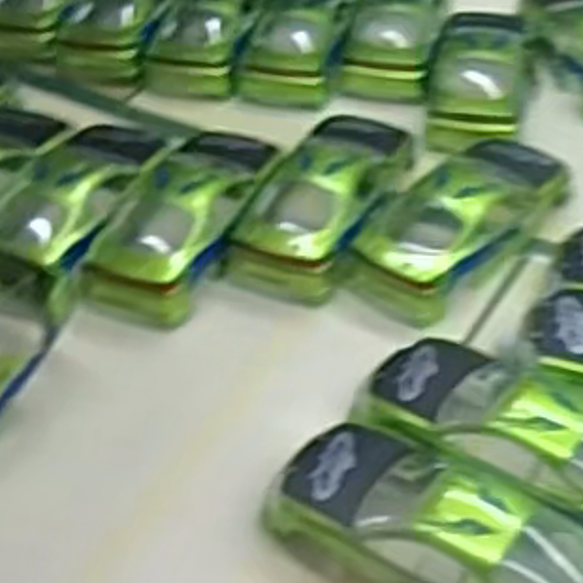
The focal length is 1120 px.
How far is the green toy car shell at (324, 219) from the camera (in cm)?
52.4
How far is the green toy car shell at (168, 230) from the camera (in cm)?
51.7
